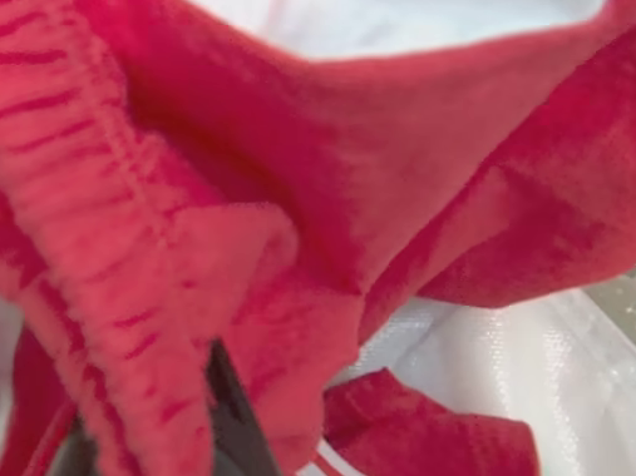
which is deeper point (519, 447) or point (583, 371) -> Point (583, 371)
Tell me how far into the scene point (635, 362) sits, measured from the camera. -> 20.1 cm
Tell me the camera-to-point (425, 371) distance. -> 19.0 cm
